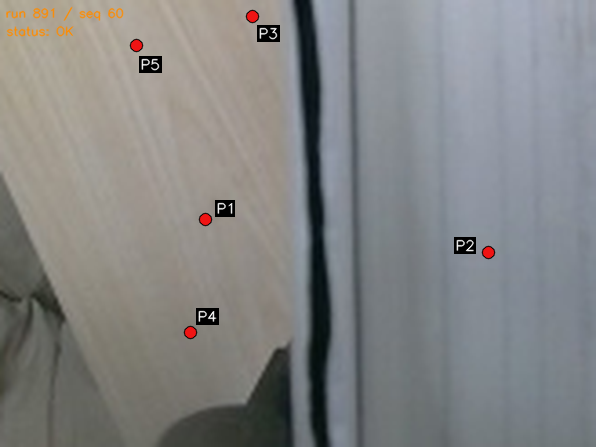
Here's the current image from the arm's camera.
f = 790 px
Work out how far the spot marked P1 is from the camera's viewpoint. about 30.6 cm
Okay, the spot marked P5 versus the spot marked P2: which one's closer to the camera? the spot marked P2
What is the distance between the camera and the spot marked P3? about 30.2 cm
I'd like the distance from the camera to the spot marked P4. about 30.7 cm
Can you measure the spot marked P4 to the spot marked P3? about 11.8 cm
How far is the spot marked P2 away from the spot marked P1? about 25.0 cm
